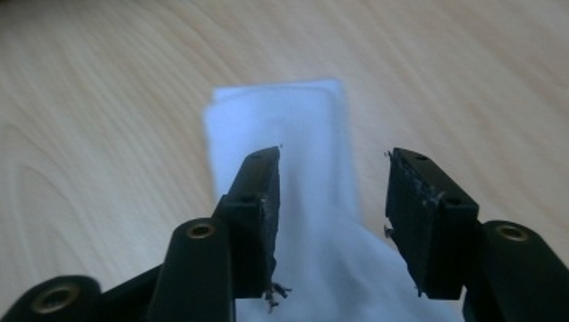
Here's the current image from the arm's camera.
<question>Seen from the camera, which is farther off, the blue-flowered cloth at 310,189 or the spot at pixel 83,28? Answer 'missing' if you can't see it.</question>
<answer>missing</answer>
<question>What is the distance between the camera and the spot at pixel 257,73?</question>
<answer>20.2 cm</answer>
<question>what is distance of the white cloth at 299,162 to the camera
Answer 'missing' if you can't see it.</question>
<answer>17.9 cm</answer>
